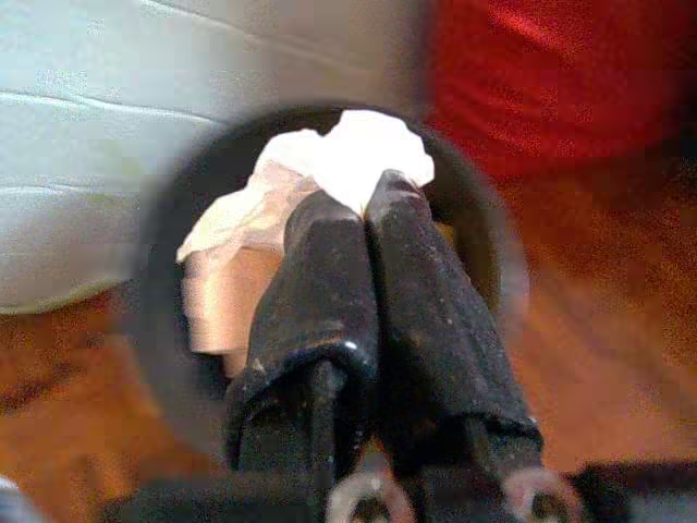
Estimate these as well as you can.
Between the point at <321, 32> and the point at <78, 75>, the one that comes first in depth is the point at <78, 75>.
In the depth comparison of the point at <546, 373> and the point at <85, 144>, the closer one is the point at <85, 144>.
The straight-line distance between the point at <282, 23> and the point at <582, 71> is 31.5 cm.
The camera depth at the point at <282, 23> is 41.1 cm.
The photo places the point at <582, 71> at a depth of 46.1 cm.
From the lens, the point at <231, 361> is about 37.4 cm away.
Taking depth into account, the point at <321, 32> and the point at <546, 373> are 50.7 cm apart.
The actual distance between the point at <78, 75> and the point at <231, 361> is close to 26.3 cm.
